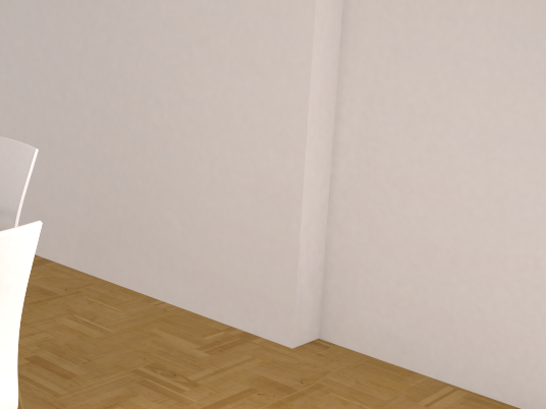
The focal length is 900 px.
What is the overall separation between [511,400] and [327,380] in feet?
2.25

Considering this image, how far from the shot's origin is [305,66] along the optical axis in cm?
357

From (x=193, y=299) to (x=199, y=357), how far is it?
55 centimetres

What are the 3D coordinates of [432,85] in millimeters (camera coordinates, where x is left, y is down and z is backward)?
(-606, -451, -3424)

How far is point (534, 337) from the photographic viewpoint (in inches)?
130

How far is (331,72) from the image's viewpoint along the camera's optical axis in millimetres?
3662

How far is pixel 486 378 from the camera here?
3437 millimetres

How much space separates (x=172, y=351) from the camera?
3.69 m

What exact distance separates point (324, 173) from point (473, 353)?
93 cm

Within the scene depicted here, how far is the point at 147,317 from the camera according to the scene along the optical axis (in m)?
4.05

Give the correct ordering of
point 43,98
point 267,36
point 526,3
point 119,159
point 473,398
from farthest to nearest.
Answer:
1. point 43,98
2. point 119,159
3. point 267,36
4. point 473,398
5. point 526,3

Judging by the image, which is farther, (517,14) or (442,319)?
(442,319)

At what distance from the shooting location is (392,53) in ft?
11.5

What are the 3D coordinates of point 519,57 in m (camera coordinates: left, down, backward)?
(-0.87, -0.52, -3.19)

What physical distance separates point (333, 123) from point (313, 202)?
0.34 metres

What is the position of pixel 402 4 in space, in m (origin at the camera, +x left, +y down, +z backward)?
(-0.50, -0.77, -3.46)

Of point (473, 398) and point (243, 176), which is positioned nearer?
point (473, 398)

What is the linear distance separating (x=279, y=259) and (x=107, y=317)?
2.77 feet

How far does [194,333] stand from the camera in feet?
12.8

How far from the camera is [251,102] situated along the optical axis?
378 centimetres

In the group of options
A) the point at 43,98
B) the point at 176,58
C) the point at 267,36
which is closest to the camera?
the point at 267,36

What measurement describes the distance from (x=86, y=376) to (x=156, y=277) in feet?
3.18

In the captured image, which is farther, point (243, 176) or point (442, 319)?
point (243, 176)
